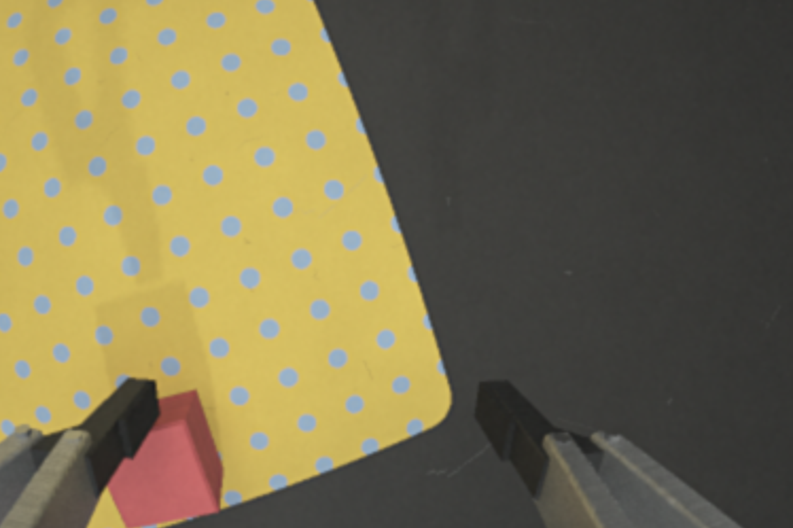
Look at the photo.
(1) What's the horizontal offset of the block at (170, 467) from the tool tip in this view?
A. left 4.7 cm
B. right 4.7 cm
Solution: A
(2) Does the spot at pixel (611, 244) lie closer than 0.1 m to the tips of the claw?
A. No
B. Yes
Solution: A
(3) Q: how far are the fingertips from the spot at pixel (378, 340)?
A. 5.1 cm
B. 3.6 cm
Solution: A
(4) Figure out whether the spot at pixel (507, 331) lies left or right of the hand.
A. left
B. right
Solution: B
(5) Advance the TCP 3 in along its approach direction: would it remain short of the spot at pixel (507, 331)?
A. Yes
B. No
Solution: B
